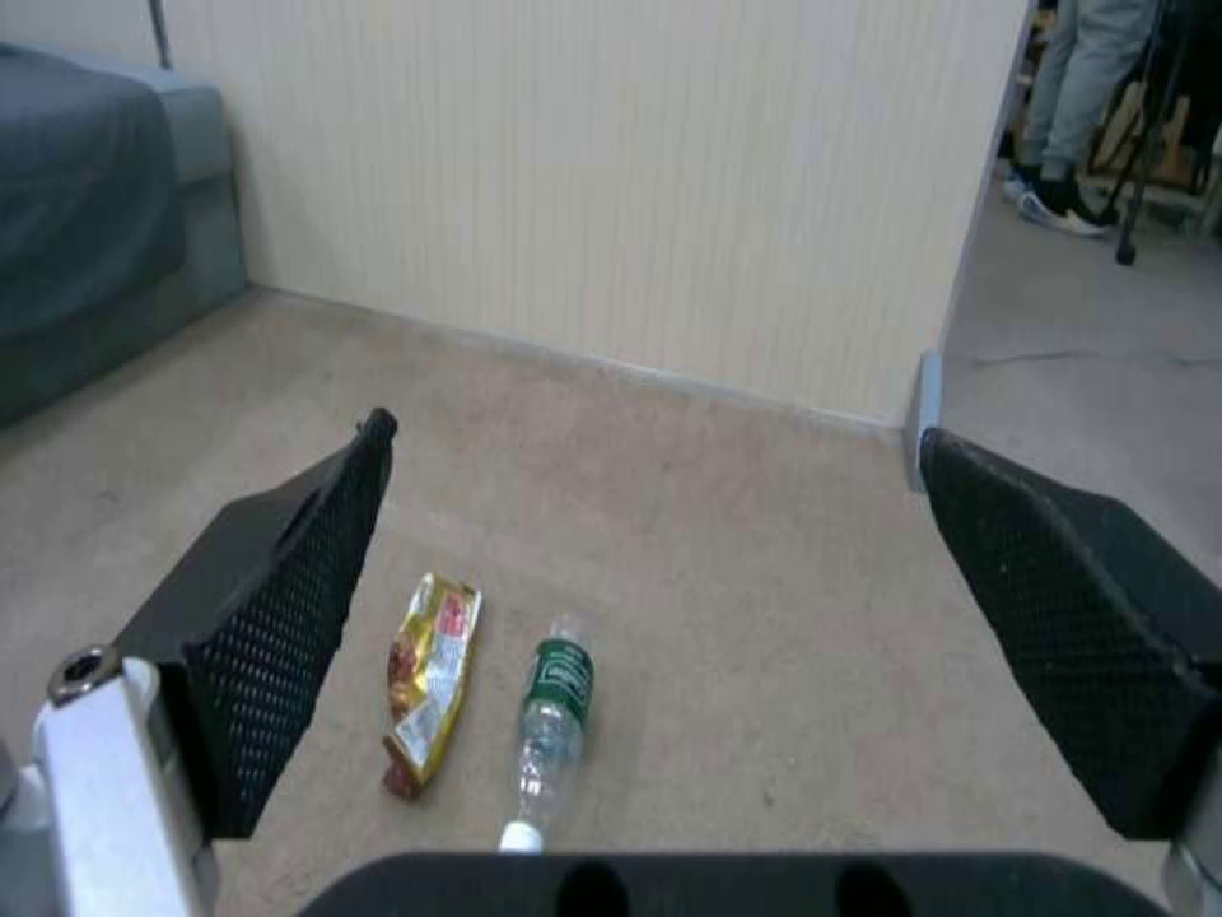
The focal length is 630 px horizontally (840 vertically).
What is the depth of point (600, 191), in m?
1.017
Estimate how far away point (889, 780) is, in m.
0.569
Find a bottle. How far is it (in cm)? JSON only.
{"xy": [561, 673], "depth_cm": 54.0}
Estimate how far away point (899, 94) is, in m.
0.883
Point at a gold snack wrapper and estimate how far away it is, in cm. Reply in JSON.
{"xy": [430, 651], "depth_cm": 61.0}
